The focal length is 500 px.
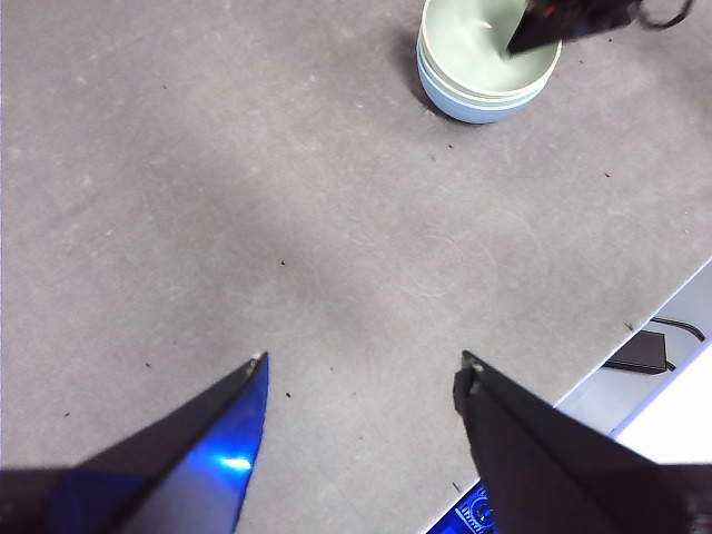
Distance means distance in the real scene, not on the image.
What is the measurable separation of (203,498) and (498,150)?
514 mm

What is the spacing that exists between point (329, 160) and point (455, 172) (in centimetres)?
13.3

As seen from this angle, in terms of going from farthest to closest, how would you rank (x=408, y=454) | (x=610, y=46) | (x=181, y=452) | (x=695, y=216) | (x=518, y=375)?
(x=610, y=46) > (x=695, y=216) > (x=518, y=375) > (x=408, y=454) > (x=181, y=452)

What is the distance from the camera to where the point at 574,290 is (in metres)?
0.492

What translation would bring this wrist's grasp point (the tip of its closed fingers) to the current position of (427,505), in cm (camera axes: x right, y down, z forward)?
(5.2, 16.9, 28.5)

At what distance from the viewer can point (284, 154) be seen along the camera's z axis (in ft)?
1.741

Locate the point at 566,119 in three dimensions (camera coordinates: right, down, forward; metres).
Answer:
(0.226, -0.165, 0.565)

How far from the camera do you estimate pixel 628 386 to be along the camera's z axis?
129.6 cm

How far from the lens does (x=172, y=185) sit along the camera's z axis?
0.511 meters

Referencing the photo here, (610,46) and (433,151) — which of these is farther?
(610,46)

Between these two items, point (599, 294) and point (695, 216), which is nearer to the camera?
point (599, 294)

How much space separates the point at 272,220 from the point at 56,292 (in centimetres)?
20.6

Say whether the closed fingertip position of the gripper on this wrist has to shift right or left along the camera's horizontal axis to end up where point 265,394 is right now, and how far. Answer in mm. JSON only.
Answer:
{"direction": "left", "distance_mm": 25}

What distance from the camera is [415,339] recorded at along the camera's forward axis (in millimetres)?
466

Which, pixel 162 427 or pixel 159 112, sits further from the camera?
pixel 159 112

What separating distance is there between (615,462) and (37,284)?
517 millimetres

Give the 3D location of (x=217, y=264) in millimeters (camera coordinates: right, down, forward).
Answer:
(-140, -3, 483)

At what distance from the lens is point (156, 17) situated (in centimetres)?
58.9

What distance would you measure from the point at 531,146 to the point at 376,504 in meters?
0.392

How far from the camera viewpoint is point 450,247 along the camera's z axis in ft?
1.642

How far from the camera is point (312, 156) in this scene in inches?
20.93

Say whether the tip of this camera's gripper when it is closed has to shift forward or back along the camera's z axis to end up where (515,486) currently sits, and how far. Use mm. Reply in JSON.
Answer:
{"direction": "back", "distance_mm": 36}

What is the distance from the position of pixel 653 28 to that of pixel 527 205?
0.312 meters

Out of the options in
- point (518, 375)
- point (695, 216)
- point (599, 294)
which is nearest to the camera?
point (518, 375)

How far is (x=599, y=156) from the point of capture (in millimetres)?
550

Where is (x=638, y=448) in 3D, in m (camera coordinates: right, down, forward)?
(0.267, 0.177, 0.495)

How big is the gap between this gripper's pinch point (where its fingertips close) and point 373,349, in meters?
0.332
